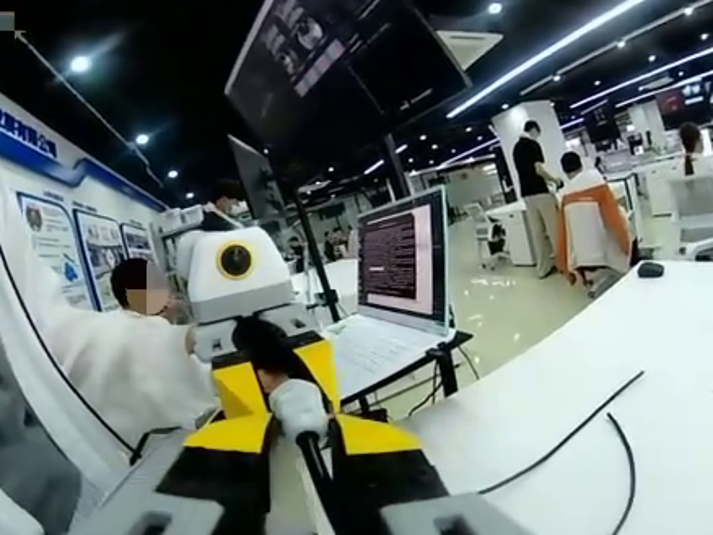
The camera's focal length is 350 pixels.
does the camera sit more than 6.3 m from the point at (477, 39)
nope
the depth at the dark monitor seen at (342, 28), in meters? Round it.
approx. 0.5 m
From the camera's point of view, is the point at (564, 249) more than 4 m away?
nope
What's the camera depth reading for the point at (341, 67), in meters? Round it.
approx. 0.5 m
Determine whether the point at (254, 160) or the point at (83, 121) is closer to the camera.
the point at (254, 160)
I'm trying to tell which is farther from the camera, the point at (214, 482) or the point at (166, 85).
the point at (166, 85)
Next, the distance between the point at (214, 482) and the dark monitor seen at (342, 28). (Unit: meters) Round it.
approx. 0.6 m
